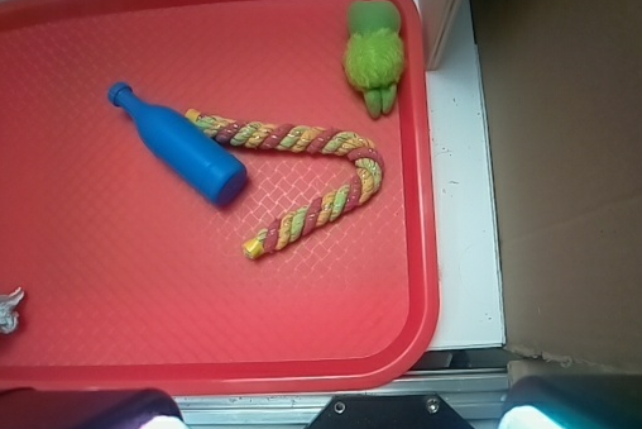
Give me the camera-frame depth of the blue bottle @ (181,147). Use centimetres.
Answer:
~26.9 centimetres
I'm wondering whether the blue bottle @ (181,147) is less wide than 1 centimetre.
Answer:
no
